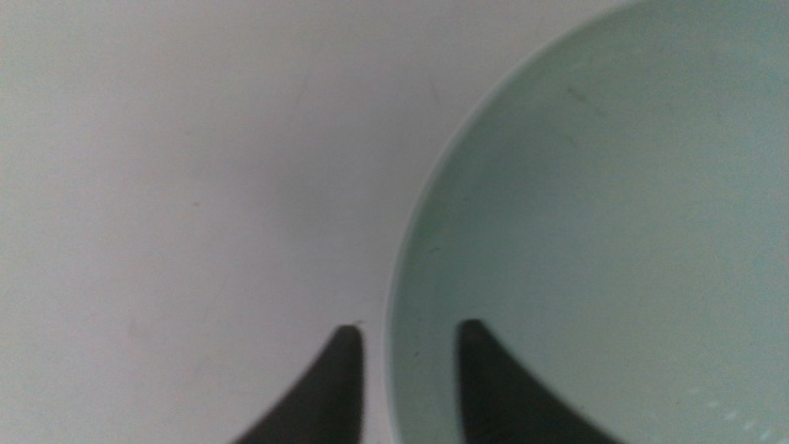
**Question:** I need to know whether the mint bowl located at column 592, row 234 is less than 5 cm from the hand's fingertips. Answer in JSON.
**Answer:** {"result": false}

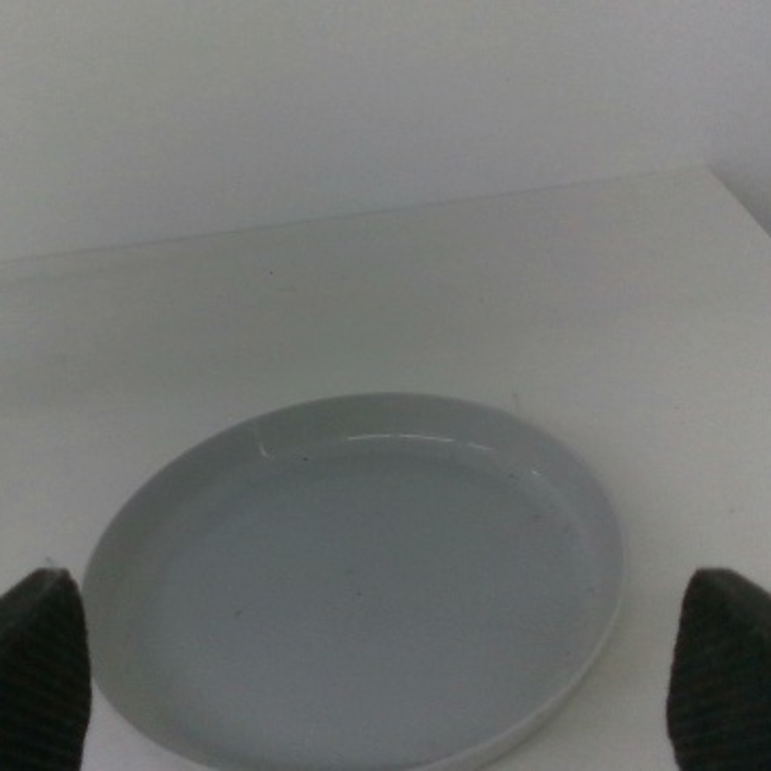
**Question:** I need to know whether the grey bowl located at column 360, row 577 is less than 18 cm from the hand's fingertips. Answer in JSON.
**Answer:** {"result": false}

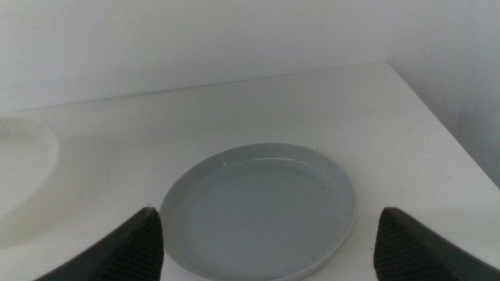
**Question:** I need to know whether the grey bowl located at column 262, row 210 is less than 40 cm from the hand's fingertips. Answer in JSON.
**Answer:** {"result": true}

